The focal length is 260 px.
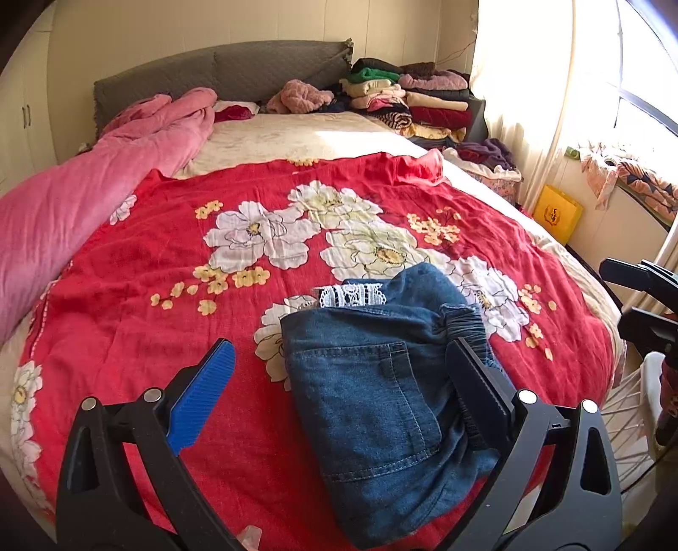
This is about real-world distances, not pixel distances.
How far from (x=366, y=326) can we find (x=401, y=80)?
1.907 meters

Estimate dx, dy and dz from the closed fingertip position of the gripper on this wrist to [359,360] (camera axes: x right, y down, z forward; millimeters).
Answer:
(16, 30, 50)

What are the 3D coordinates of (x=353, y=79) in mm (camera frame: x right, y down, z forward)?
(111, -1414, 1563)

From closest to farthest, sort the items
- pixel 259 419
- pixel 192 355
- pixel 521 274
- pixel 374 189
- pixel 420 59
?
1. pixel 259 419
2. pixel 192 355
3. pixel 521 274
4. pixel 374 189
5. pixel 420 59

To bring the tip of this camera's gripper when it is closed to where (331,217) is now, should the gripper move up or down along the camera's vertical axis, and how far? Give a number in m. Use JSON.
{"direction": "up", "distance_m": 0.117}

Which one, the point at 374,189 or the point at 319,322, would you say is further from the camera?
the point at 374,189

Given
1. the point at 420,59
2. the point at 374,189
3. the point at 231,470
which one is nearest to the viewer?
the point at 231,470

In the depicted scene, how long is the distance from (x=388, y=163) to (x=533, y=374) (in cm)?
48.9

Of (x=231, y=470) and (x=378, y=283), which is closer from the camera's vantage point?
(x=231, y=470)

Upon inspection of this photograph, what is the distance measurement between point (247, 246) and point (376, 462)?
29.1 cm

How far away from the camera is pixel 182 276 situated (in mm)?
287

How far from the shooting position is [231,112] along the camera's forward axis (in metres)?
1.339

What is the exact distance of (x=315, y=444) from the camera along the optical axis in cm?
14.1

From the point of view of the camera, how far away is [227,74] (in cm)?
139.1

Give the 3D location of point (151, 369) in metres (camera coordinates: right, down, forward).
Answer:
(-0.181, 0.096, 0.192)

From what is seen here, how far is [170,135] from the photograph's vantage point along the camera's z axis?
63.7 centimetres

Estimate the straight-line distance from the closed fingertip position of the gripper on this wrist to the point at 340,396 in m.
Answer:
0.055

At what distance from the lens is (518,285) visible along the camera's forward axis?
12.50 inches

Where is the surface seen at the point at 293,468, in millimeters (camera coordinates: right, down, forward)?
(-33, 145, 149)

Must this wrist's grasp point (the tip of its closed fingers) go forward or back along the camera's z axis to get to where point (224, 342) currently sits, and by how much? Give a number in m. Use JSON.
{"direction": "back", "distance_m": 0.026}

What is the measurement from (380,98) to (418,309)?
1.695m

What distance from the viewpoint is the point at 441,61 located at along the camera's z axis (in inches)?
64.75

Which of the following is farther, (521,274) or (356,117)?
(356,117)

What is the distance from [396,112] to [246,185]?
1450mm

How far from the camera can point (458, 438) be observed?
0.458 ft

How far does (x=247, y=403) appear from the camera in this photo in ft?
0.607

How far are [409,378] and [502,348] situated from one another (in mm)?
145
